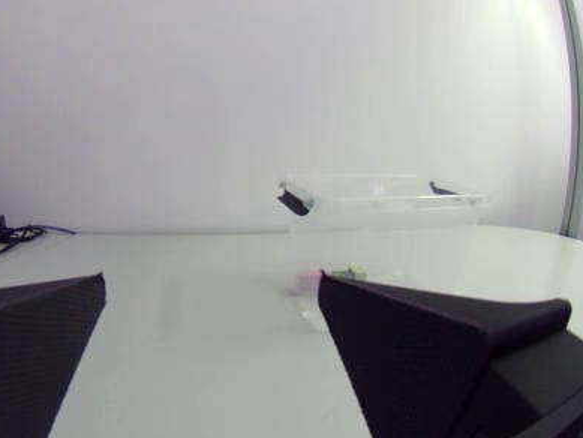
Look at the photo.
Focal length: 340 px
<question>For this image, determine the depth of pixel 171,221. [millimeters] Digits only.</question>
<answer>764</answer>
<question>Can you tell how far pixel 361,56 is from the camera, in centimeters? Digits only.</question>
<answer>76</answer>
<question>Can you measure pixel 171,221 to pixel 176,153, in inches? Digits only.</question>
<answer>6</answer>
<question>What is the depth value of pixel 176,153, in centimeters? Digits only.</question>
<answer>72</answer>
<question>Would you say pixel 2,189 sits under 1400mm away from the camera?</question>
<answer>yep</answer>
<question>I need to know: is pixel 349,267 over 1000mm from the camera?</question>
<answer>nope</answer>
